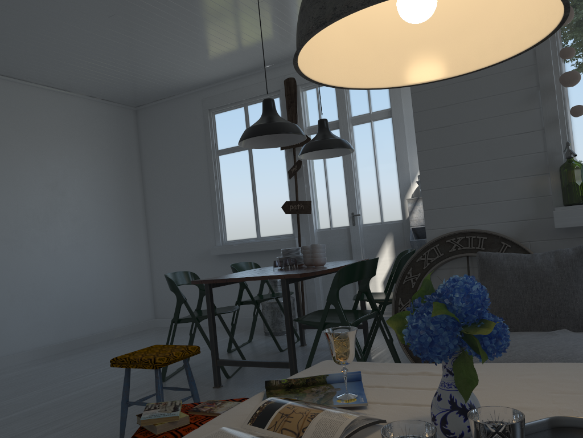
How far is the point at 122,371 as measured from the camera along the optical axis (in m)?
5.30

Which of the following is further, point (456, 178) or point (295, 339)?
point (295, 339)

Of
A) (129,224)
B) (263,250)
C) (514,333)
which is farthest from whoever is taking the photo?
(129,224)

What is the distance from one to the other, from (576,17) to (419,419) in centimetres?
321

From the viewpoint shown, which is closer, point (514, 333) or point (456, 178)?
point (514, 333)

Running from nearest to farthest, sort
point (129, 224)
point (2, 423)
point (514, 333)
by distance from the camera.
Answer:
point (514, 333) < point (2, 423) < point (129, 224)

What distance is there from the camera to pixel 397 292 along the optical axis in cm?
381

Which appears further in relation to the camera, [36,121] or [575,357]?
[36,121]

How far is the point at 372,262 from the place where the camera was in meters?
3.74

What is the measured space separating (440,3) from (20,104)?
674 cm

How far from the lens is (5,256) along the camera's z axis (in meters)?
6.32

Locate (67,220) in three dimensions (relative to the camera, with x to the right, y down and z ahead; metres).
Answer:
(-3.17, -0.10, 7.14)

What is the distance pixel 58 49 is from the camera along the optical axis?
588 cm

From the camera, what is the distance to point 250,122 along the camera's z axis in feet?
24.4

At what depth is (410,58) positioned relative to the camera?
4.74ft

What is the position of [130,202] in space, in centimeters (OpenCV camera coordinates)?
(-261, -42, 818)

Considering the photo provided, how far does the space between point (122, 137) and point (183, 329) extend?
127 inches

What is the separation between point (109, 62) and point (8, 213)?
229 cm

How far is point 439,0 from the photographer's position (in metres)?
1.37

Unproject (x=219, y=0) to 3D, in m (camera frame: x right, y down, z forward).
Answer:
(-0.73, -2.30, 5.10)

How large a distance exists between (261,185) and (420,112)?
3.84m

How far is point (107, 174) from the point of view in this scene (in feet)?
25.7

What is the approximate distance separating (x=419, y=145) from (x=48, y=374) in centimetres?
459
